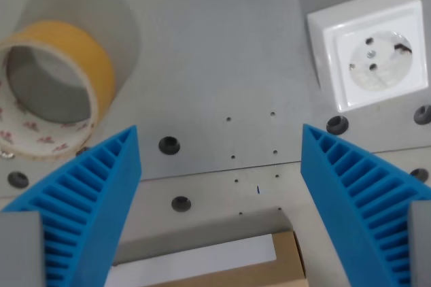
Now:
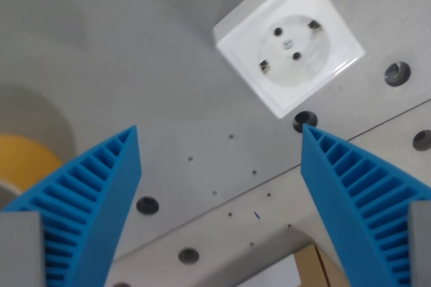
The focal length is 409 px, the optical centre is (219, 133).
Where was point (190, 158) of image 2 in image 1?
[228, 119]
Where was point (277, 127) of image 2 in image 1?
[315, 121]
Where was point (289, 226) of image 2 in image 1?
[279, 209]
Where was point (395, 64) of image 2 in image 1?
[424, 106]
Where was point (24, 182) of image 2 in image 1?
[90, 80]
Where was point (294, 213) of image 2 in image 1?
[289, 199]
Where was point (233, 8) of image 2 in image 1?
[331, 5]
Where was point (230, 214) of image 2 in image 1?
[236, 180]
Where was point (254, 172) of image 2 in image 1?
[275, 151]
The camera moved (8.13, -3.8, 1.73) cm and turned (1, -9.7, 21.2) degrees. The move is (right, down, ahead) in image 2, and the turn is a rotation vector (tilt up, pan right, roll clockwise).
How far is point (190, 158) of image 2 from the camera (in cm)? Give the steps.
Match in image 1: (228, 119)
Lens distortion: small
Without the rotation = (228, 119) rotated by (-1, 9.7, -21.2) degrees = (292, 111)
Disparity in x = 292 - 190 = 102 px
Pixels from centre = 292 - 219 = 73 px
Depth = (focal length · move right - pixels from centre · move ahead) / disparity = (409 · 8.13 - 73 · 1.73) / 102 = (3325.17 - 126.29) / 102 = 3198.88 / 102 = 31.4 cm
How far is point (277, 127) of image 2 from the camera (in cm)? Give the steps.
Match in image 1: (315, 121)
Lens distortion: small
Without the rotation = (315, 121) rotated by (-1, 9.7, -21.2) degrees = (380, 79)
Disparity in x = 380 - 277 = 103 px
Pixels from centre = 380 - 219 = 161 px
Depth = (focal length · move right - pixels from centre · move ahead) / disparity = (409 · 8.13 - 161 · 1.73) / 103 = (3325.17 - 278.53) / 103 = 3046.64 / 103 = 29.6 cm
